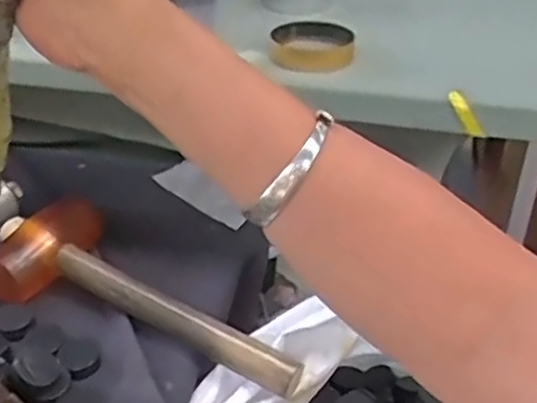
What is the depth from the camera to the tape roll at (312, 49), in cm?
59.1
